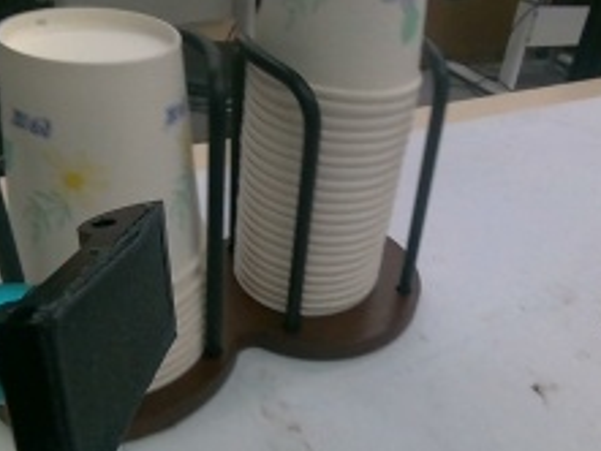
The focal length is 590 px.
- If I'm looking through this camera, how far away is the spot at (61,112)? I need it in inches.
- ~6.7 in
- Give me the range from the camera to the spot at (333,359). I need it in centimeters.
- ~26.9 cm
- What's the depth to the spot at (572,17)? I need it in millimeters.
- ~2186 mm
